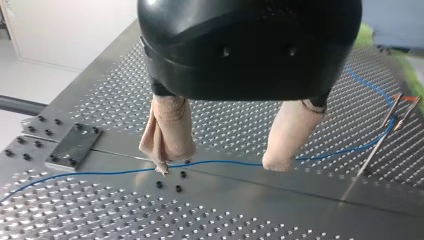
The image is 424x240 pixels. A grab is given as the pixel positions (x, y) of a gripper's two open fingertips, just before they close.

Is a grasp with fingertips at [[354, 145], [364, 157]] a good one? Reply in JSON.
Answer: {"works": false, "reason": "misses"}

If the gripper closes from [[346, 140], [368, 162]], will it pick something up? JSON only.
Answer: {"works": false, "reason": "misses"}

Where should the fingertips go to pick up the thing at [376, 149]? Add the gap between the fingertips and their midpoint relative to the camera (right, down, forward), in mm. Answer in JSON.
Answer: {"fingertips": [[367, 146], [382, 156]], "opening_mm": 28, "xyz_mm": [270, 38, 517]}

